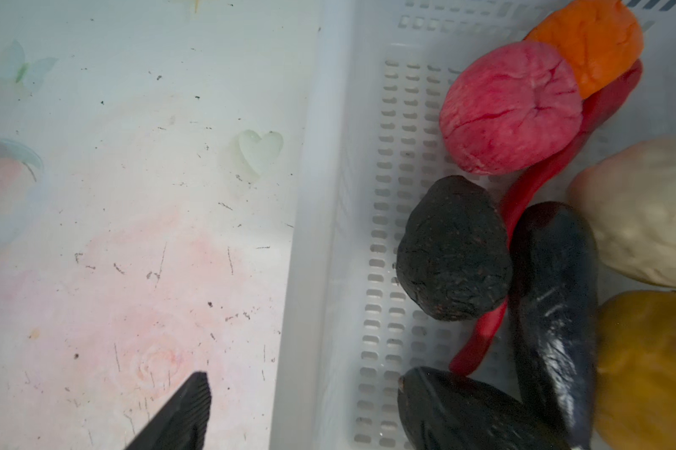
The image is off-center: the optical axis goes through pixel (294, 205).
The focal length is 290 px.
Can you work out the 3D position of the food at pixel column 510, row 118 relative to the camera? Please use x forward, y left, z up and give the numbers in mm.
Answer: (146, -105, 50)
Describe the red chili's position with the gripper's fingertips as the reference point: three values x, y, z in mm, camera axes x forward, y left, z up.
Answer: (71, -177, 118)
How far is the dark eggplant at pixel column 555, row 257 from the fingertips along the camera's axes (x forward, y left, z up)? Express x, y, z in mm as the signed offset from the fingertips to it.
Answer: (49, -126, 35)
